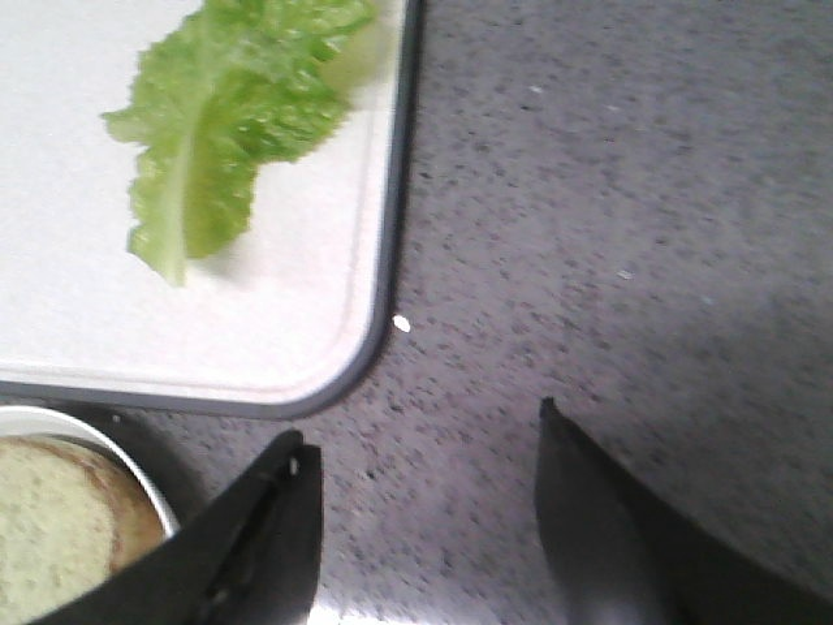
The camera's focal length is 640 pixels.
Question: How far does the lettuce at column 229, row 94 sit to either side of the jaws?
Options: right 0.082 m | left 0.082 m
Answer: left 0.082 m

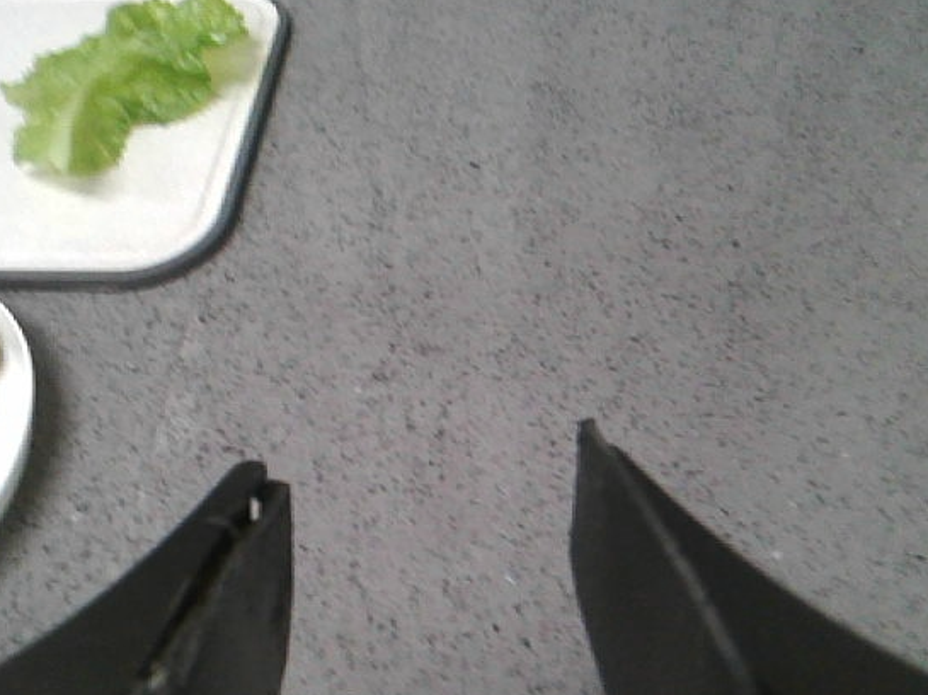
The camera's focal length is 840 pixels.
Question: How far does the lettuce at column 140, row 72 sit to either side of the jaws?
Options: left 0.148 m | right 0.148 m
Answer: left 0.148 m

